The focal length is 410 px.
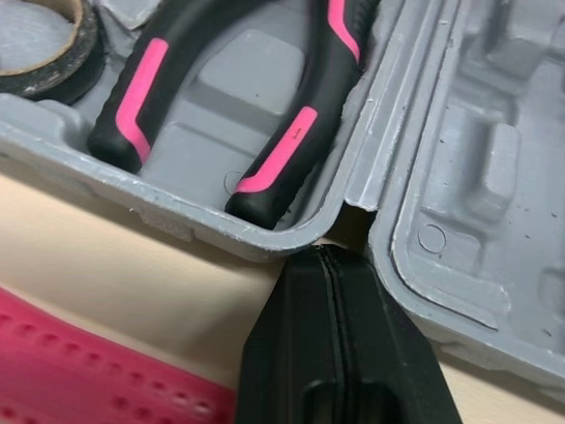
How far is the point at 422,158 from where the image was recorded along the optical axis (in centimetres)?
8.9

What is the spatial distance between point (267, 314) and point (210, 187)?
0.04m

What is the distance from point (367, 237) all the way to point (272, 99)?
0.05 meters

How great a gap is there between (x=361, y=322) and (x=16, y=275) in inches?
2.98

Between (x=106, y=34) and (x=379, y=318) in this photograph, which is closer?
(x=379, y=318)

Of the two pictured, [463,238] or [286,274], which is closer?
[286,274]

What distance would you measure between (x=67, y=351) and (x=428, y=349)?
0.07m

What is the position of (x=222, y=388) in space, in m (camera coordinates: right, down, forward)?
(-0.012, 0.038, 0.085)

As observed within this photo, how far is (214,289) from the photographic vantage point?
95 mm

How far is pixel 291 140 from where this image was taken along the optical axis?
0.292 ft

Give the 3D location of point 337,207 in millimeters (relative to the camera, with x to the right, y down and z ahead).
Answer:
(11, -1, 80)

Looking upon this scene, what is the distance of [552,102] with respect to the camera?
0.405ft

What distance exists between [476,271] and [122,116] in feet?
0.30

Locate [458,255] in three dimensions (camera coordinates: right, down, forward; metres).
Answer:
(0.045, 0.011, 0.101)

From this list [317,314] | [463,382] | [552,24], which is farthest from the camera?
[552,24]

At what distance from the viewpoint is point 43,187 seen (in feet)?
0.31

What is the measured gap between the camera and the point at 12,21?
98 mm

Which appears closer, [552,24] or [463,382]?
[463,382]

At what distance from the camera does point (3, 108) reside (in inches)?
3.27

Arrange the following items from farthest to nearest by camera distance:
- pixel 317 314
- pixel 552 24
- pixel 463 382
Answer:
pixel 552 24 > pixel 463 382 > pixel 317 314

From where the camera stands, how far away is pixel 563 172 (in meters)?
0.12

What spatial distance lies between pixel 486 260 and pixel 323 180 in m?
0.05

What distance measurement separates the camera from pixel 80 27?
0.314 feet
